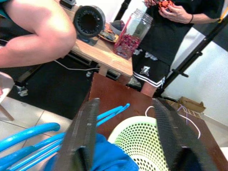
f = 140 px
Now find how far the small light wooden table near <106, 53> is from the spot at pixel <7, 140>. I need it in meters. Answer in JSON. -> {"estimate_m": 0.747}
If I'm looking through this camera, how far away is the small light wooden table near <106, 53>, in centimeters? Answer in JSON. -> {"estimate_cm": 81.2}
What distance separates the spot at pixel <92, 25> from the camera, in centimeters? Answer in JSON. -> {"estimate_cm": 74.2}
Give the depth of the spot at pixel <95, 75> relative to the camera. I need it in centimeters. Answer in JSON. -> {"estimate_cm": 63.0}
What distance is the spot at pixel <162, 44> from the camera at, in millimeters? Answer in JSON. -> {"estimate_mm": 906}
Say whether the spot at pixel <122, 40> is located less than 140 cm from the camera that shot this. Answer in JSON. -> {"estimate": true}
